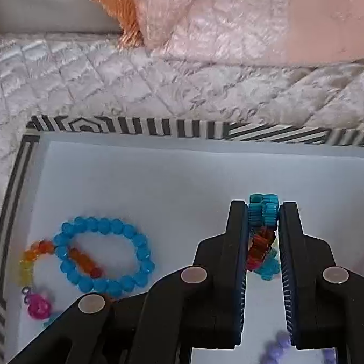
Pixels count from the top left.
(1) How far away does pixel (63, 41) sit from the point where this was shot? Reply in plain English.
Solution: Measured from the camera, pixel (63, 41) is 33.9 centimeters away.
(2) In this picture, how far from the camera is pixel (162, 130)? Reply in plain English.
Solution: From the viewpoint of this photo, pixel (162, 130) is 22.9 centimeters away.
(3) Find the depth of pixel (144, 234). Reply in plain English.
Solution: Pixel (144, 234) has a depth from the camera of 22.3 centimeters.
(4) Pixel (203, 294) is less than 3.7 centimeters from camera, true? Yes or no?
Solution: no
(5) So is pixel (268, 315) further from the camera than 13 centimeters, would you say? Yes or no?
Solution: yes
